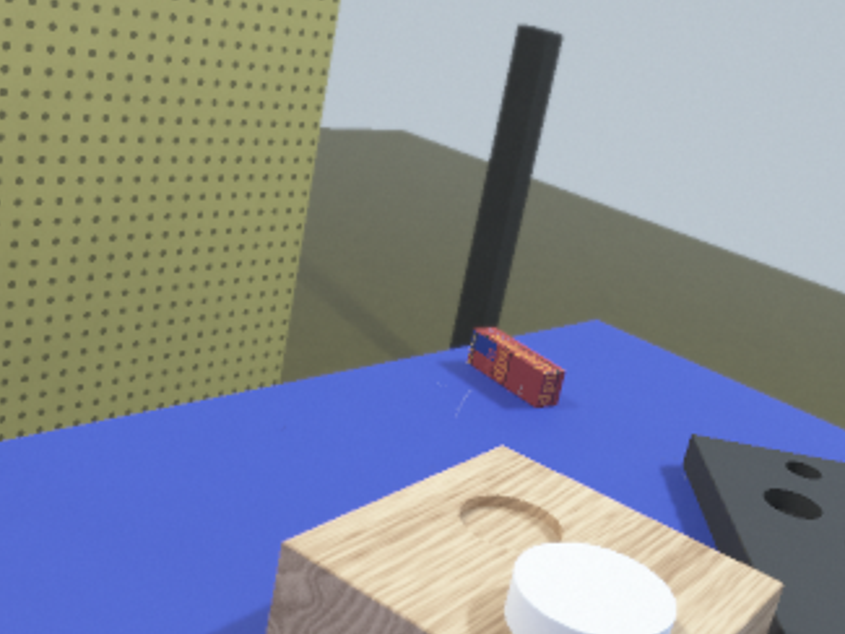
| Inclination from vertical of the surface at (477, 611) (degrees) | 90 |
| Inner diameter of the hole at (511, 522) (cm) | 3 |
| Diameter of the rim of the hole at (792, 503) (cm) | 2 |
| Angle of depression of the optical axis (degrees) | 19 |
